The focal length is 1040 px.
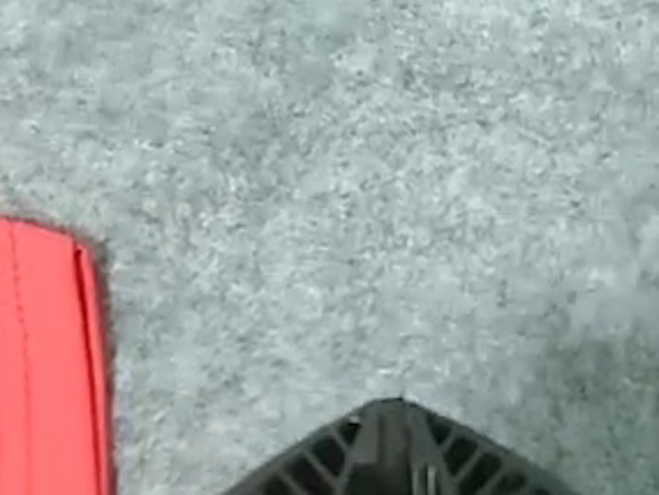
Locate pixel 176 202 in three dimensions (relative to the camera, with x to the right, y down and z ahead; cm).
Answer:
(-2.8, -0.8, 20.2)

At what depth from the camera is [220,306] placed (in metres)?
0.196

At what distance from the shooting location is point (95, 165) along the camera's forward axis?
0.675 ft

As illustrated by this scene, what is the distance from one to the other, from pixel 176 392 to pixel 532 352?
64 millimetres

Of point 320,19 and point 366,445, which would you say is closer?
point 366,445

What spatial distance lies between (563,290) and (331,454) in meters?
0.081

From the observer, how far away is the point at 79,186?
0.672 feet

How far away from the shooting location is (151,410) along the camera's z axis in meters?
0.191

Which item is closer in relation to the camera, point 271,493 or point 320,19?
point 271,493

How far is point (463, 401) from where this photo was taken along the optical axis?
185mm

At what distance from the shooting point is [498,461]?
11.4 cm

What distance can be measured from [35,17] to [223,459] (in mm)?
97

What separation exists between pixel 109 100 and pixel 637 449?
119 millimetres

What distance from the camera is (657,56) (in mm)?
202

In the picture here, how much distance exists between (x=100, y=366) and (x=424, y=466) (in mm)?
91

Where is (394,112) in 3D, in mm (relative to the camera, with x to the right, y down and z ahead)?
(13, -26, 204)

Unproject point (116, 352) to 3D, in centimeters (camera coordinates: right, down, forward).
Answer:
(-3.8, 1.9, 19.5)

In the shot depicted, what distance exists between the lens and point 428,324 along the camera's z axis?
0.623 feet

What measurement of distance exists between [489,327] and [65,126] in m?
0.090

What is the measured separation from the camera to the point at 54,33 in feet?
0.711
